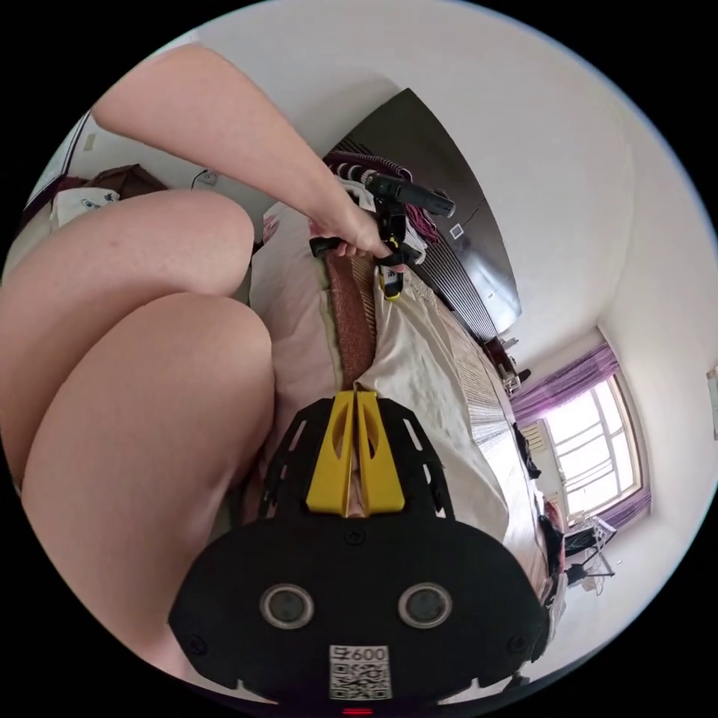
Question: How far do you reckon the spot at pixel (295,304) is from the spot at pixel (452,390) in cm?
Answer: 46.7

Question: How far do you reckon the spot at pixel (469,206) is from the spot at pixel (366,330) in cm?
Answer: 206.4

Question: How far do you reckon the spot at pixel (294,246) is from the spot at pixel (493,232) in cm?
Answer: 239.0

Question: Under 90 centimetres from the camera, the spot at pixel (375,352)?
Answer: yes

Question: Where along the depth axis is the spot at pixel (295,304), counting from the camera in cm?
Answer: 39.1

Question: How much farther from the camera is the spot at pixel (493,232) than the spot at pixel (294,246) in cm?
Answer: 123.2

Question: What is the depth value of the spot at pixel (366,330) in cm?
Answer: 42.2

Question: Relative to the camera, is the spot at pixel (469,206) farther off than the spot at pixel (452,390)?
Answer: yes

